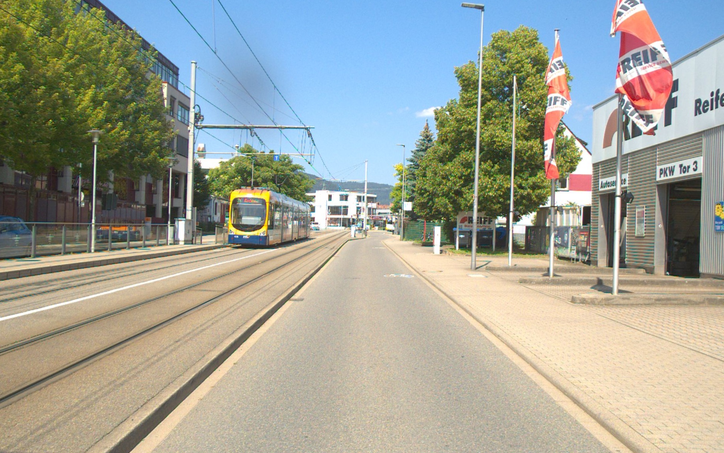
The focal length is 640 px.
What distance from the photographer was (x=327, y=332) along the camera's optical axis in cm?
923

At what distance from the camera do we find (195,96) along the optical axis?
37.1m

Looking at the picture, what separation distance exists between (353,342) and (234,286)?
6472 millimetres

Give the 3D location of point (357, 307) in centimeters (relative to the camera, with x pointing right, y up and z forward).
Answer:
(-9, -144, 1195)

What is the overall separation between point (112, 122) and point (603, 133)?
2356cm

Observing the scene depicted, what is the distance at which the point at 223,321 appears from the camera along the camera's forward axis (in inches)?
365

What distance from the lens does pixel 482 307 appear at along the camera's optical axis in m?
11.7

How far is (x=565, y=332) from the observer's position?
9214 mm

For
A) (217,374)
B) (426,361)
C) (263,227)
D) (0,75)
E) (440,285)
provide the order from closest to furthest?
(217,374), (426,361), (440,285), (0,75), (263,227)

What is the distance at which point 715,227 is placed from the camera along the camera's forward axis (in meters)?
18.5

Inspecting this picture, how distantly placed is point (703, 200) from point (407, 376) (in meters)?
15.9

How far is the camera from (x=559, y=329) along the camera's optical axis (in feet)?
30.8

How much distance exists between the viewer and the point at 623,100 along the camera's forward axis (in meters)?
12.8

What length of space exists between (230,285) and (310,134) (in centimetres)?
2386

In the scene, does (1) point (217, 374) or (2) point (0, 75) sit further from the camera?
(2) point (0, 75)

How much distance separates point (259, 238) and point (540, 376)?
3062cm

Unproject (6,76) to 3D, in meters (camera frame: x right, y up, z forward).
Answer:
(-12.56, 5.05, 22.87)

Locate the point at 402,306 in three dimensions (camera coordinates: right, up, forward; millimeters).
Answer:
(781, -1460, 12306)

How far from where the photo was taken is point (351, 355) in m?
7.64

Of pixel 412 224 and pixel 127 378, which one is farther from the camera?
pixel 412 224

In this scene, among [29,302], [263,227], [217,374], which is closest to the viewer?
[217,374]

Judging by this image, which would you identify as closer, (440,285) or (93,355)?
(93,355)

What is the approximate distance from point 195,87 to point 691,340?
33.0m
